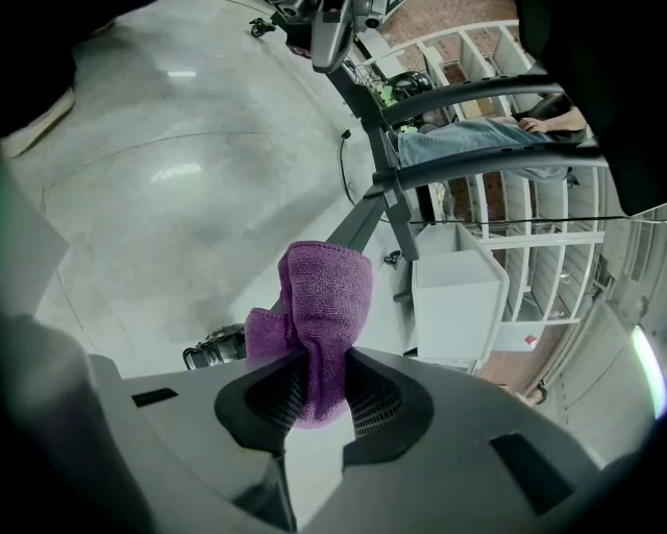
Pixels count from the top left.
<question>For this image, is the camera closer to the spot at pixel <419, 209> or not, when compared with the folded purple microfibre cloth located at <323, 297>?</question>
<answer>no</answer>
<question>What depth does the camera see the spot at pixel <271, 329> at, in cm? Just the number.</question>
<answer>10.0</answer>
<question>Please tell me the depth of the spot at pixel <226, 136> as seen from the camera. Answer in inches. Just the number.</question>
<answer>6.5</answer>
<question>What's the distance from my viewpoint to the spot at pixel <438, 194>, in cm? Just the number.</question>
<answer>121.2</answer>
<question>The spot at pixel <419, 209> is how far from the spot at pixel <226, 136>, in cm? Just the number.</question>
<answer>162.3</answer>
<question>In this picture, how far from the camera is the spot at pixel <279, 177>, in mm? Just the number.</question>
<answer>238</answer>
